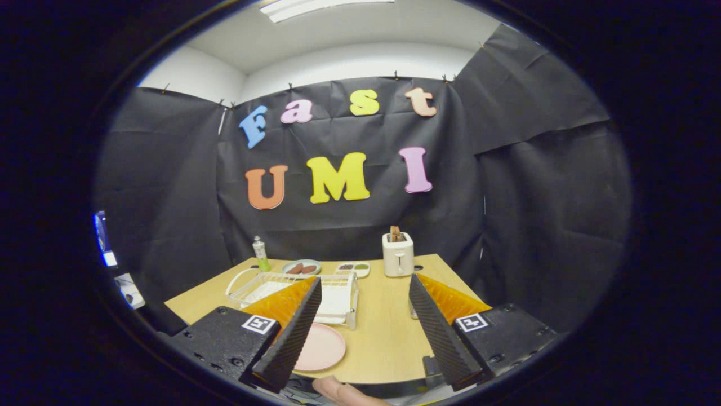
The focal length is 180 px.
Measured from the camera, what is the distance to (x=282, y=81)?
95.9 centimetres

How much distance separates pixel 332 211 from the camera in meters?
0.971

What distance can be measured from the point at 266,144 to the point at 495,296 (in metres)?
1.771

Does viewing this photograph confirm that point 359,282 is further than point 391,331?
Yes

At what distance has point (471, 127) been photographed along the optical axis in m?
0.892

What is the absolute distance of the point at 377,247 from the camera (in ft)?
3.190

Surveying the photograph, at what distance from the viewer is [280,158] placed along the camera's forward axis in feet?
3.143

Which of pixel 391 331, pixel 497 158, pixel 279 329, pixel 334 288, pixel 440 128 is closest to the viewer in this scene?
pixel 279 329

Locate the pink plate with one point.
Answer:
(320, 347)

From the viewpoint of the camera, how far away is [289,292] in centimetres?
10.7

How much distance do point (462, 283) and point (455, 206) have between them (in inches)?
22.63

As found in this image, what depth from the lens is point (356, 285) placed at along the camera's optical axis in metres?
0.580

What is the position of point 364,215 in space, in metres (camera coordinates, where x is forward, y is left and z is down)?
(0.968, 0.005, 0.046)

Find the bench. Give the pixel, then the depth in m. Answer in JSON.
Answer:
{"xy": [388, 338], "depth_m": 0.311}

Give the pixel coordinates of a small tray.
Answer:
(354, 268)

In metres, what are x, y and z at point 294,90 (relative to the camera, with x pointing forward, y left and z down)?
(0.934, 0.496, -0.940)

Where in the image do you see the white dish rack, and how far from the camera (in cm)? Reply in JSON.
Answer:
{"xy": [335, 300], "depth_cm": 50.4}

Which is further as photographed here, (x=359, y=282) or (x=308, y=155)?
(x=308, y=155)

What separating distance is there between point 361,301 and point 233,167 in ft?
3.856

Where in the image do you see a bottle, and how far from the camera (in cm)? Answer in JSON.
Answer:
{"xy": [260, 255], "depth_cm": 72.8}

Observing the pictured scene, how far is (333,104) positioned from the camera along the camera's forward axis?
36.93 inches

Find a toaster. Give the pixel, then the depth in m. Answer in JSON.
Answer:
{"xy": [397, 255], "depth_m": 0.656}

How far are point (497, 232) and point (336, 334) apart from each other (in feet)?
3.161
